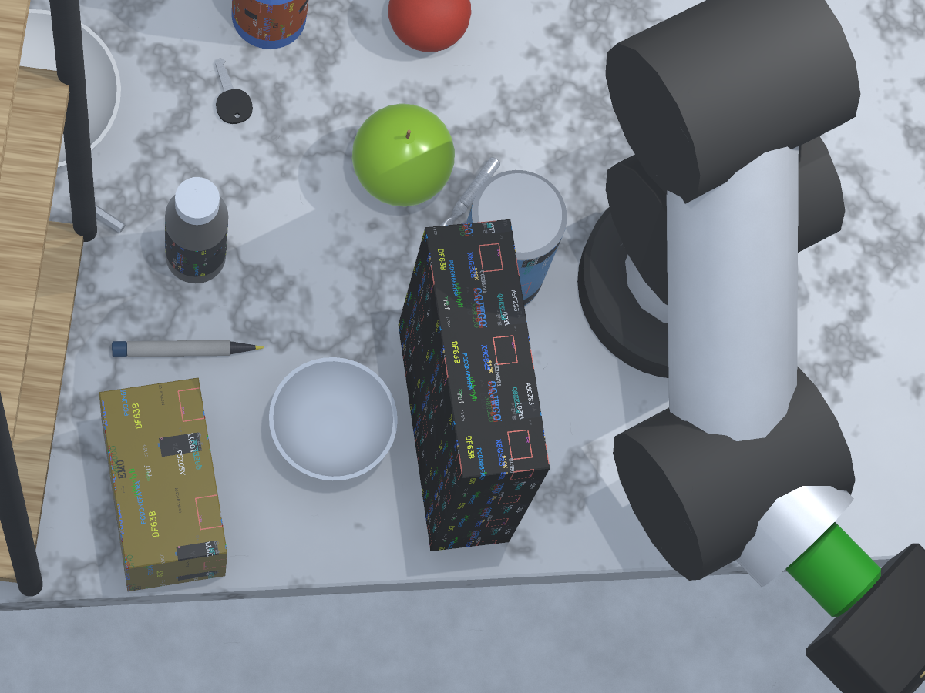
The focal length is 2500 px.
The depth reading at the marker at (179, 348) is 1.76 m.
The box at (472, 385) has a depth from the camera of 1.58 m.
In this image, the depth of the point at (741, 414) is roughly 1.59 m.
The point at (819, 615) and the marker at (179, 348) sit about 1.18 m from each other.
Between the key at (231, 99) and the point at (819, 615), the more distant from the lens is the point at (819, 615).
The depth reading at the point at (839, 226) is 1.66 m.
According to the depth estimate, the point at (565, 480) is 1.78 m from the camera.
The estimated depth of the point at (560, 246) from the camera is 1.83 m.
